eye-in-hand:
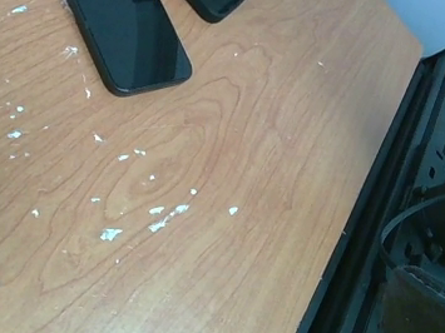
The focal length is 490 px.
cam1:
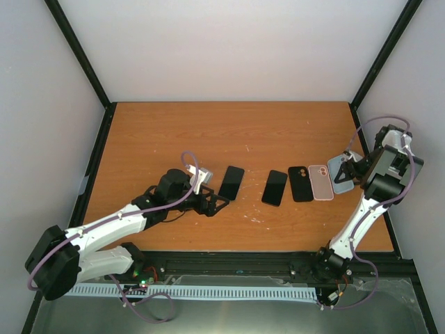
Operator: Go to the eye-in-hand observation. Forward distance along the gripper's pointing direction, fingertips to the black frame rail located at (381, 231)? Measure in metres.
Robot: 0.231
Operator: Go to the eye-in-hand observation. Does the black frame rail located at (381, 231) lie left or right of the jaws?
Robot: right
